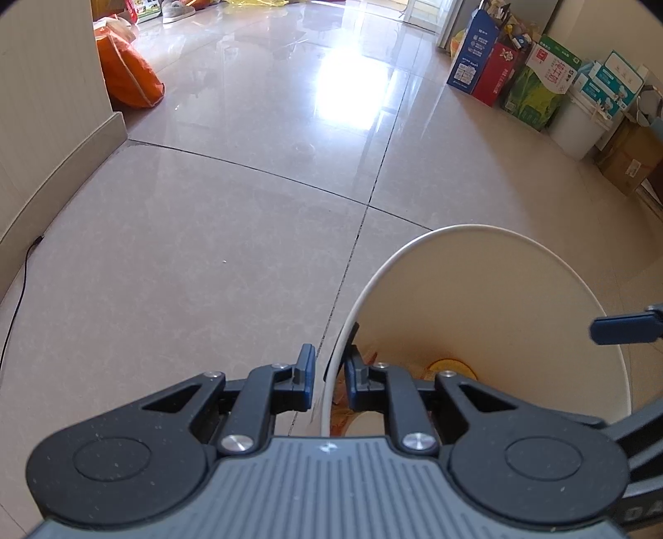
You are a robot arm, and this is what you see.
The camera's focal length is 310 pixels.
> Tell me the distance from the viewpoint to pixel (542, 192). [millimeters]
664 millimeters
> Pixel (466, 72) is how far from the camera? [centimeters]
84.1 centimeters
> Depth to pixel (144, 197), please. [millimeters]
463 millimeters
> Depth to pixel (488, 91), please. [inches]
33.8 inches
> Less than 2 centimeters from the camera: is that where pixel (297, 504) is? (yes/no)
no
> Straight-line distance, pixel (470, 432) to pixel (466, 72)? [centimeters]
120.8 centimeters
